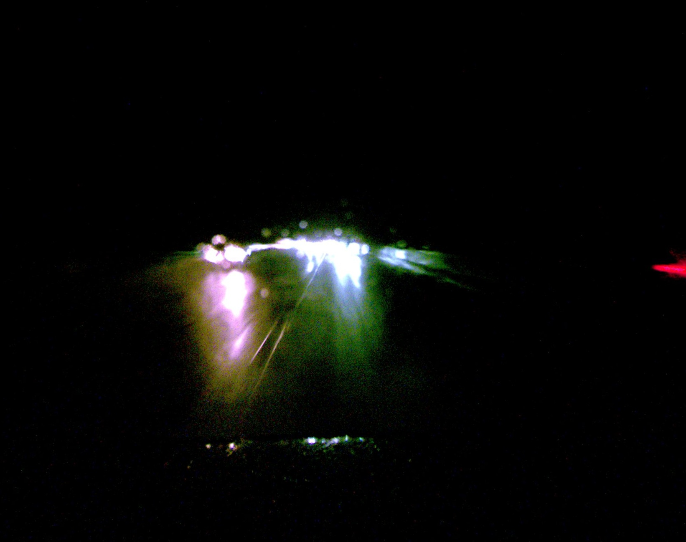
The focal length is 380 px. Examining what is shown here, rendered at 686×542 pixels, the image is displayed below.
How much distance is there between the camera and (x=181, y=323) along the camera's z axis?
7.94m

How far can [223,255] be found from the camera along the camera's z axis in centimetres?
2333

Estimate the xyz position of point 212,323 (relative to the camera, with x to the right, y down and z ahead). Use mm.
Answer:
(-2685, 1092, 7827)

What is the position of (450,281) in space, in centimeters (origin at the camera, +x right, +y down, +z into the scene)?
(363, 33, 1311)

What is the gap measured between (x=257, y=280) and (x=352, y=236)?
1284cm

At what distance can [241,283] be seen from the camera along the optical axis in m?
14.9

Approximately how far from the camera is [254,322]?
789 cm

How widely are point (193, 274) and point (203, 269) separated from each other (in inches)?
150

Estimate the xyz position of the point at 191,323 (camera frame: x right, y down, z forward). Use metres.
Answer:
(-3.16, 1.10, 7.90)

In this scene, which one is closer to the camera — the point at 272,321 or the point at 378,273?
the point at 272,321

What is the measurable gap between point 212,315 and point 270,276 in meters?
9.13

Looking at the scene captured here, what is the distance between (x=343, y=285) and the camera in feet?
44.1

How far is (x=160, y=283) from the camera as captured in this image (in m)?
15.7

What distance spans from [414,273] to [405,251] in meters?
5.10

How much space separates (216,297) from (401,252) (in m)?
14.2

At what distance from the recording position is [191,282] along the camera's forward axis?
16191 mm

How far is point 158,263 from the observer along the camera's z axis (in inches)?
1009

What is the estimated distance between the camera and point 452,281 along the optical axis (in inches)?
508

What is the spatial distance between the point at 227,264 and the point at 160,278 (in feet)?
18.0
